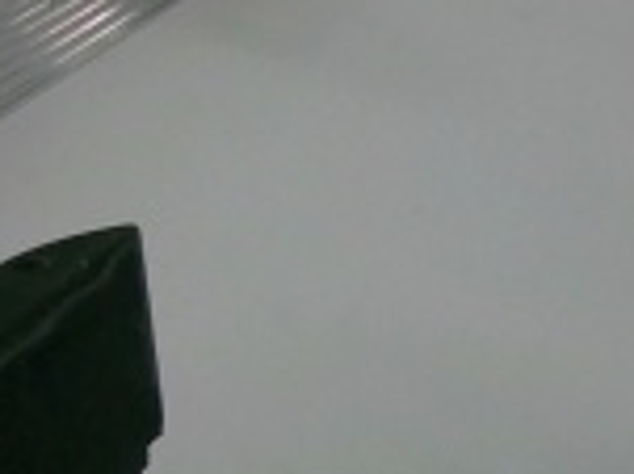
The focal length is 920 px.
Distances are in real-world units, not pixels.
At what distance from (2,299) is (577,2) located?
0.260 meters

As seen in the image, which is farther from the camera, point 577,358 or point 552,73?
point 552,73

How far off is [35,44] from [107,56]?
0.034m

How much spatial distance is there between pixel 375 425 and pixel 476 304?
0.039m

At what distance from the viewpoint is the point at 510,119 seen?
26.6 centimetres

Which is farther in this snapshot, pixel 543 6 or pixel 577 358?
pixel 543 6

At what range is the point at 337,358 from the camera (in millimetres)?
221

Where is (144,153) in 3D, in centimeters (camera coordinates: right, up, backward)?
(-5.1, 2.6, -29.9)

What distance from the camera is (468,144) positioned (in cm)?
26.2

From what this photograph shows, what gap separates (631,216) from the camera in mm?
225

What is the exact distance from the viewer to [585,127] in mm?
254

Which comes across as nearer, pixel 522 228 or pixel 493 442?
pixel 493 442

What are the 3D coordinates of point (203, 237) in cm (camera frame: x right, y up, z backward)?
(-2.9, 0.0, -26.4)

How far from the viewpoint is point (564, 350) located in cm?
20.3

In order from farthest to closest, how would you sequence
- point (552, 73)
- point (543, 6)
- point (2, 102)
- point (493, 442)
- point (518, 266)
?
point (2, 102) > point (543, 6) > point (552, 73) > point (518, 266) > point (493, 442)

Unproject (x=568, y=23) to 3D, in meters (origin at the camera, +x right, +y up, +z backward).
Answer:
(0.084, 0.071, -0.293)

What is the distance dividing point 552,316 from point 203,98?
0.151 metres

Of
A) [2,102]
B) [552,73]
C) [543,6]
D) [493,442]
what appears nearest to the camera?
[493,442]

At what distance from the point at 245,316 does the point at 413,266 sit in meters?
0.044

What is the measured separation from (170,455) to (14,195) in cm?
12.0

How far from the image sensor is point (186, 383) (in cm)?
22.8

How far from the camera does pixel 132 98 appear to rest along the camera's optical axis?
1.059 feet

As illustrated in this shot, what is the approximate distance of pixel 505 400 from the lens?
0.652 feet
